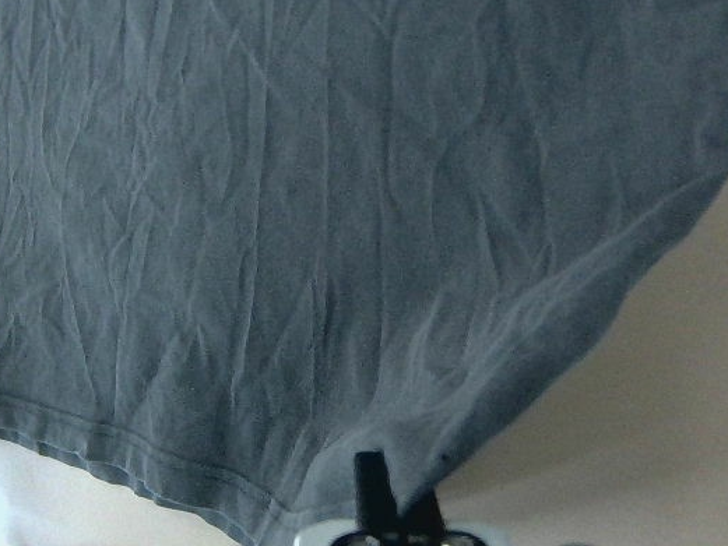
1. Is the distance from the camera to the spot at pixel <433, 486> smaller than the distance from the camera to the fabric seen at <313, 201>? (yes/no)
Yes.
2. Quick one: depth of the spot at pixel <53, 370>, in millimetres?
391
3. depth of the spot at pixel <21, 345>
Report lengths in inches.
16.0
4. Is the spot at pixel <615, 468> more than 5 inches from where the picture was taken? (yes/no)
Yes.
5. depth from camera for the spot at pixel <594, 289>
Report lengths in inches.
8.8
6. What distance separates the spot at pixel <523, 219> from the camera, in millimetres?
240
